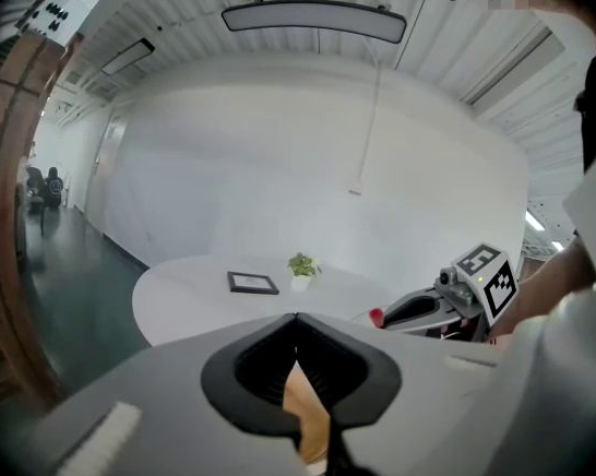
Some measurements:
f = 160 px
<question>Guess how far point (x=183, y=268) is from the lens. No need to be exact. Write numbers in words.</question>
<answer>forty-six centimetres</answer>
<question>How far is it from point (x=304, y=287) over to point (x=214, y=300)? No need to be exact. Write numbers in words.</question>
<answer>thirty-one centimetres</answer>
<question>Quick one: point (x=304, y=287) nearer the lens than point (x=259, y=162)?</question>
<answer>yes</answer>
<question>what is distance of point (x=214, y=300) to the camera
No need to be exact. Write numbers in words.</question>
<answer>thirty-seven centimetres</answer>
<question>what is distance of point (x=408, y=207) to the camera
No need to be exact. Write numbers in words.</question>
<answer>one hundred seven centimetres</answer>
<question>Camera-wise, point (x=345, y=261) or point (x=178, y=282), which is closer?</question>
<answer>point (x=178, y=282)</answer>
